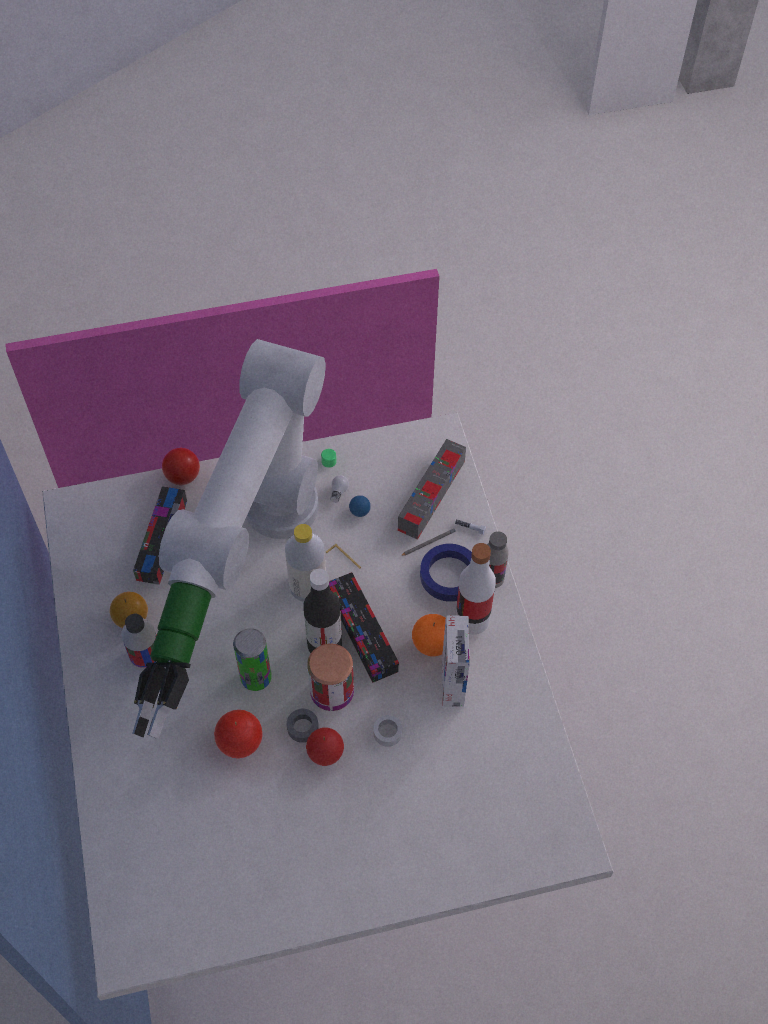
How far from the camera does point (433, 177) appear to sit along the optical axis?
13.465ft

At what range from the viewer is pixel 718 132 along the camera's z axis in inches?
166.39

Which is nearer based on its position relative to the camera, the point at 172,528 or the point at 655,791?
the point at 172,528

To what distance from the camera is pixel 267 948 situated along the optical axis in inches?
74.70

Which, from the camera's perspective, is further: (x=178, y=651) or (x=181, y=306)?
(x=181, y=306)

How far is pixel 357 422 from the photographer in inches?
108.18

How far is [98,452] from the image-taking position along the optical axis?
103.25 inches

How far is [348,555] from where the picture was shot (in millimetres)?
2271

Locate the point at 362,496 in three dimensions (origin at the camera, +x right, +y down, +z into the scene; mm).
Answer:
(-39, -28, 2302)

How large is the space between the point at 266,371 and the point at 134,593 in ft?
1.498

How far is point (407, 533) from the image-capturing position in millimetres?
2293

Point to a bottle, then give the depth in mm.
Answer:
(477,590), 2066 mm

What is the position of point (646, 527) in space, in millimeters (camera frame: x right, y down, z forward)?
(703, 41, 3368)

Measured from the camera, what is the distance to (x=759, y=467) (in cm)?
347.7

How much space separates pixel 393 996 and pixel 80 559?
120.0cm

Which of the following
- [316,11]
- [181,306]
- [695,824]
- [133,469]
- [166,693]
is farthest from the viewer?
[316,11]

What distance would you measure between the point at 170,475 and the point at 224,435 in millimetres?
379

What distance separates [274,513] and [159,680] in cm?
42.0
